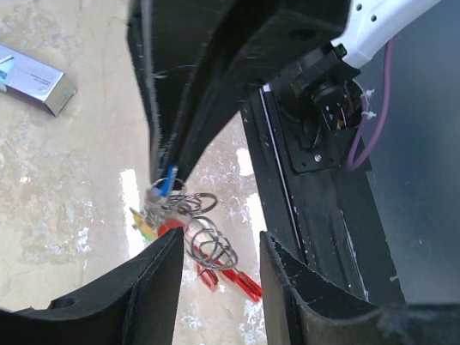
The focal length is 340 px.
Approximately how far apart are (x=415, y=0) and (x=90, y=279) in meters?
0.443

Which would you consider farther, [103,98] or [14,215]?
[103,98]

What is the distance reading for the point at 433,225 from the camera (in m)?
0.444

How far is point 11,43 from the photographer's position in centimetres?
48.0

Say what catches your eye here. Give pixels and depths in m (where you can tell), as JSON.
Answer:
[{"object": "blue key", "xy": [166, 181], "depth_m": 0.164}, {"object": "rings", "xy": [208, 241]}, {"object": "red fob", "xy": [235, 278]}, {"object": "white-and-blue box", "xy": [19, 70], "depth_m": 0.424}, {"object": "yellow key", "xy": [140, 222]}]

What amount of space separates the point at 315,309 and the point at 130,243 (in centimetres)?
37.3

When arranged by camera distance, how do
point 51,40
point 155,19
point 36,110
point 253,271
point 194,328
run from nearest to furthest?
point 155,19 < point 194,328 < point 253,271 < point 36,110 < point 51,40

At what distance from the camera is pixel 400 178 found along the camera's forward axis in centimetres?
46.2

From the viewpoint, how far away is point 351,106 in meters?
0.480

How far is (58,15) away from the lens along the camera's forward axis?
0.502m

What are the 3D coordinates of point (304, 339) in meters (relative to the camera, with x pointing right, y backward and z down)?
(0.012, -0.050, 0.026)

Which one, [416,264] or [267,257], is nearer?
[267,257]

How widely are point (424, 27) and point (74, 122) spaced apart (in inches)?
22.40

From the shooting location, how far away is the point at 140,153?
1.468 feet

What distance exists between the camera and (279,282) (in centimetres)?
8.9

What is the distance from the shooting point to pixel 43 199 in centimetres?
41.8

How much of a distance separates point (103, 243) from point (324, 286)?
371mm

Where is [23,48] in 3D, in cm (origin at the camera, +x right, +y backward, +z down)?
(-29.1, -47.9, -17.5)
